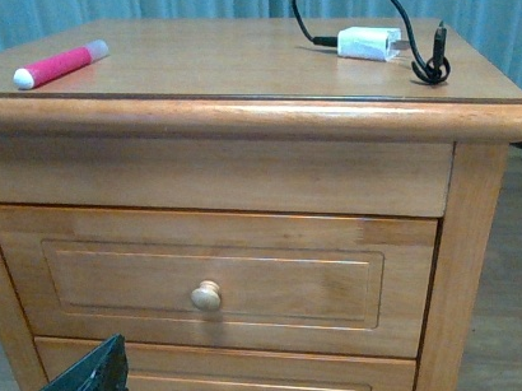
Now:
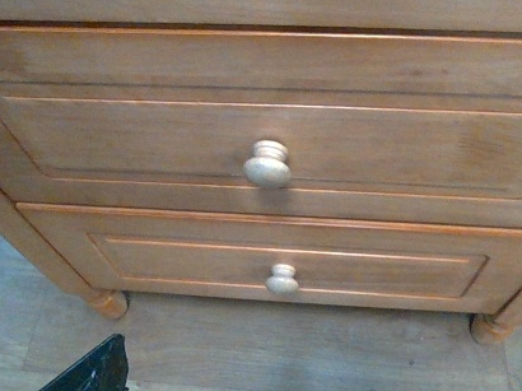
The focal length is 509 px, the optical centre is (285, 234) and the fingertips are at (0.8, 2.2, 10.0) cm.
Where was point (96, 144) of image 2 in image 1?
[102, 285]
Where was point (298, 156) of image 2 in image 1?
[227, 294]
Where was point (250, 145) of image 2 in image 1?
[197, 285]
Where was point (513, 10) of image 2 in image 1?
[324, 201]
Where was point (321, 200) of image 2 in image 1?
[245, 331]
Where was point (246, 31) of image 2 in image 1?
[195, 212]
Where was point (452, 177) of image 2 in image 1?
[325, 310]
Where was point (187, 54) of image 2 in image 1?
[164, 224]
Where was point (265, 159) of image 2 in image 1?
[205, 289]
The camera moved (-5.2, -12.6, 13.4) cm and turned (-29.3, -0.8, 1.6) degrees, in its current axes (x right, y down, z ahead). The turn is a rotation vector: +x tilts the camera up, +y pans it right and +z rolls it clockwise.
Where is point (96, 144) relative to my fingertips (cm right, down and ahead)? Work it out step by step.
Same point in image 1: (102, 285)
Lens distortion: small
Corrected for the turn = (102, 285) rotated by (29.3, 0.8, -1.6) degrees = (93, 18)
Shift in y = 18 − 144 = -126 px
Pixels from centre = 18 − 234 = -216 px
Depth = (focal length × move down − pixels from centre × move ahead) / shift = (509 × (-12.6) − (-216) × 13.4) / (-126) = (-6413.4 − (-2894.4)) / (-126) = -3519 / (-126) = 27.9 cm
Right of the camera = (x − centre x) × depth / focal length = (96 − 285) × 27.9 / 509 = -10.4 cm
Down from the camera = (y − centre y) × depth / focal length = (144 − 234) × 27.9 / 509 = -4.9 cm
Offset = (right, down, depth) − fingertips = (-10.4, -4.9, 27.9) − (0.8, 2.2, 10.0) = (-11.2, -7.1, 17.9) cm
Would closing now pinch that exact spot? no
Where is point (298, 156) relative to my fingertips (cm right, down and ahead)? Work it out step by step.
Same point in image 1: (227, 294)
Lens distortion: small
Corrected for the turn = (227, 294) rotated by (29.3, 0.8, -1.6) degrees = (228, 24)
Shift in y = 24 − 156 = -132 px
Pixels from centre = 24 − 234 = -210 px
Depth = (focal length × move down − pixels from centre × move ahead) / shift = (509 × (-12.6) − (-210) × 13.4) / (-132) = (-6413.4 − (-2814)) / (-132) = -3599.4 / (-132) = 27.3 cm
Right of the camera = (x − centre x) × depth / focal length = (298 − 285) × 27.3 / 509 = 0.7 cm
Down from the camera = (y − centre y) × depth / focal length = (156 − 234) × 27.3 / 509 = -4.2 cm
Offset = (right, down, depth) − fingertips = (0.7, -4.2, 27.3) − (0.8, 2.2, 10.0) = (-0.1, -6.4, 17.3) cm
Would closing now pinch that exact spot? no
